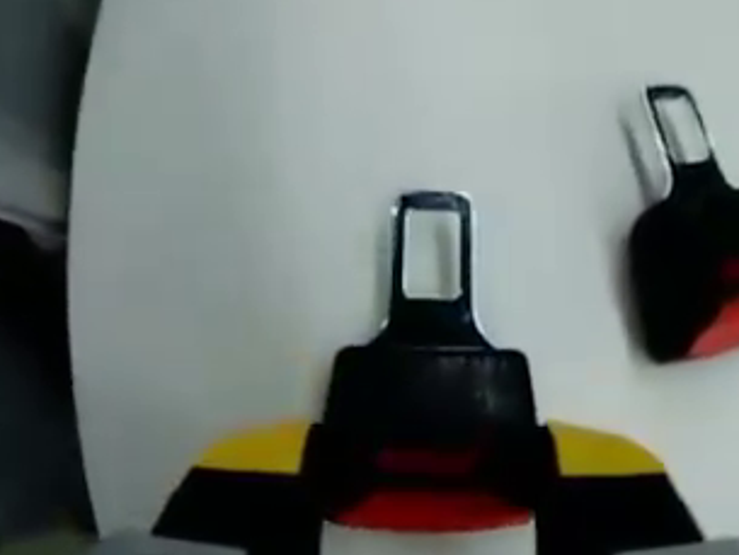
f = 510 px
Please verify whether the lens is less than 30 cm from the point at (512, 42). -> Yes.
Along the viewing direction, how far away is the point at (175, 95) in cm? -> 16.7 cm.
i need the depth for the point at (129, 435)
[cm] -> 14.3 cm.
Range to the point at (379, 8) in cm? -> 17.1 cm.
Please estimate how far the point at (270, 166) lies from the point at (175, 95). [cm] -> 4.9 cm.
For the log: distance between the point at (512, 42) and the point at (136, 180) in cm? -> 14.1 cm.
What's the range from the camera to the point at (270, 166) in cm? -> 15.9 cm.
